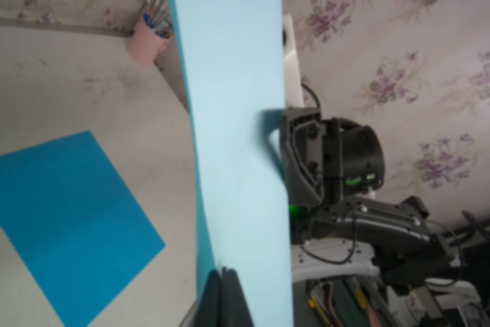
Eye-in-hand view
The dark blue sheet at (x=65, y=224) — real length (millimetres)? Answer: 299mm
